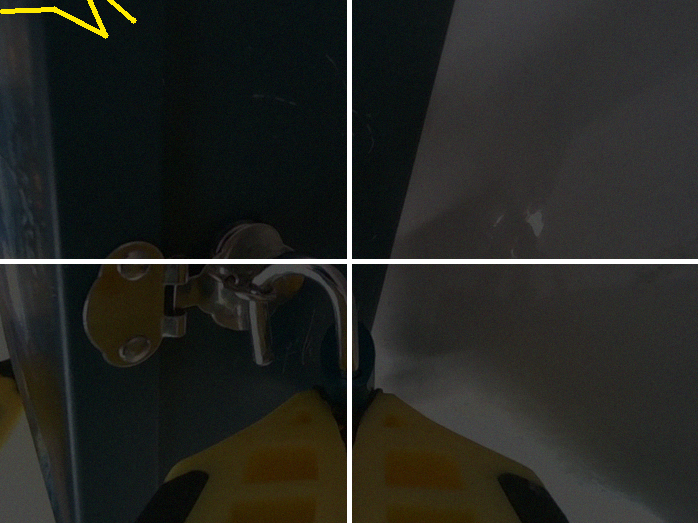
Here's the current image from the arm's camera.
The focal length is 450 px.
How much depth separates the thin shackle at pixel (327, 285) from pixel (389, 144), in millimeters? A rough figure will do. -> It's 24 mm deeper.
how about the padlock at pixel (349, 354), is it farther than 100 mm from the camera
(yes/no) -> no
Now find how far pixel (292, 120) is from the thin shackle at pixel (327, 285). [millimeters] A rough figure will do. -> They're about 31 mm apart.
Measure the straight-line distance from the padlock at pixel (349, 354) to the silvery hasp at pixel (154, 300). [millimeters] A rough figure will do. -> The distance is about 35 mm.
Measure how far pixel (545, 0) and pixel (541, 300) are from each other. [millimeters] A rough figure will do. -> That's roughly 56 mm.
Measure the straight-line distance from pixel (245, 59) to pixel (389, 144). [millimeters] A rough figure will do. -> roughly 40 mm
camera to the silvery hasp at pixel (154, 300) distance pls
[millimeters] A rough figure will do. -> Depth: 76 mm.
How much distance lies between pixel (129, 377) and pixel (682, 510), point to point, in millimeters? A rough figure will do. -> Around 99 mm.
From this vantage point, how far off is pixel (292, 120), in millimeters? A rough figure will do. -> Approximately 82 mm.
